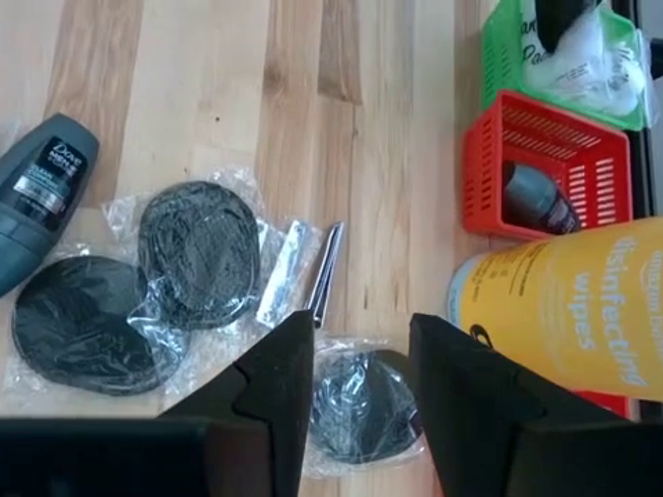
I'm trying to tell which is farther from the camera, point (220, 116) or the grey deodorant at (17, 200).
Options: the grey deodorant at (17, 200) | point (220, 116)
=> point (220, 116)
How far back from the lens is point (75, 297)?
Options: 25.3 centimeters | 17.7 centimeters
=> 25.3 centimeters
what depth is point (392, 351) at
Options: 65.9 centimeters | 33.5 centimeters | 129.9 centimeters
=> 33.5 centimeters
